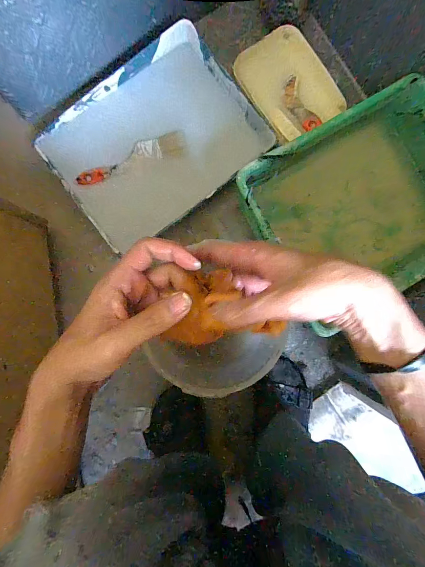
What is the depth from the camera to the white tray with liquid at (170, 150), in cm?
52.3
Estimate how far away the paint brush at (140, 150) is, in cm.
52.4
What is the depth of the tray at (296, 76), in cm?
51.5
